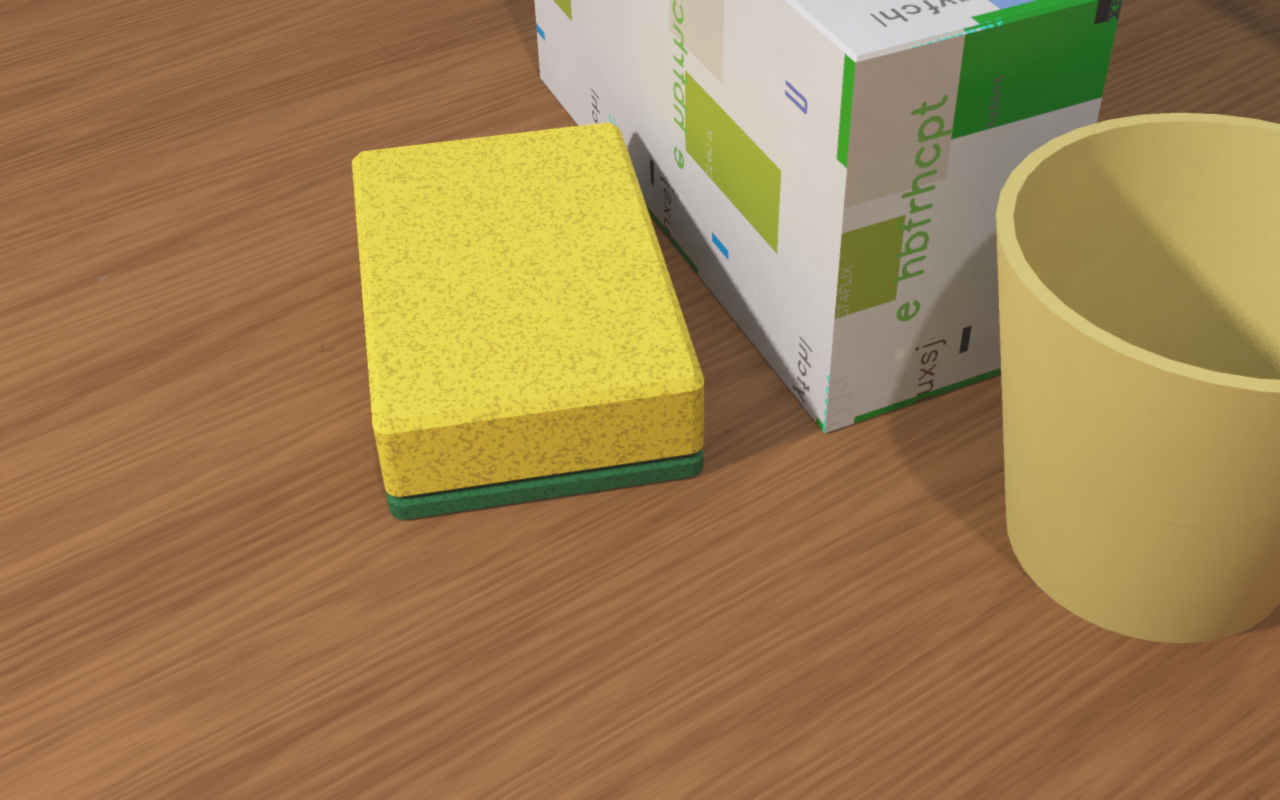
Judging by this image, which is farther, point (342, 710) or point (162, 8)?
point (162, 8)

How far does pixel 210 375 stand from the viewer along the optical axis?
1.165 ft

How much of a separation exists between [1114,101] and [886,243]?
17.0cm

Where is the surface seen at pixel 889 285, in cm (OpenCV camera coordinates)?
(5.2, -2.4, 31.3)

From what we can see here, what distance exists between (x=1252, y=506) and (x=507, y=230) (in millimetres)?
175

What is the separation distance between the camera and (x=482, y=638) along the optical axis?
29.4 centimetres

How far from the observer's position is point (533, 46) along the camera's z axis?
1.543 feet

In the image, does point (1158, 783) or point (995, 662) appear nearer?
point (1158, 783)

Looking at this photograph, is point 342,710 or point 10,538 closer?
point 342,710

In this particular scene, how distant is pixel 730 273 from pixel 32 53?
0.257m

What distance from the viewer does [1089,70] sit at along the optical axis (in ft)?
0.980

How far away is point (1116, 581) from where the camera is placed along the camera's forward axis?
28.0 cm

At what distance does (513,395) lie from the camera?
305 mm

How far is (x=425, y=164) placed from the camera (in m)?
0.370

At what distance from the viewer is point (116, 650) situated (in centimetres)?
29.4

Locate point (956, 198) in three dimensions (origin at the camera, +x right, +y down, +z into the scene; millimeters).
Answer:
(65, -41, 305)

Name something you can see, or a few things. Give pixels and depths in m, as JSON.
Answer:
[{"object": "sponge", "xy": [520, 323], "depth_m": 0.323}]

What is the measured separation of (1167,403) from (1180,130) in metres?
0.075
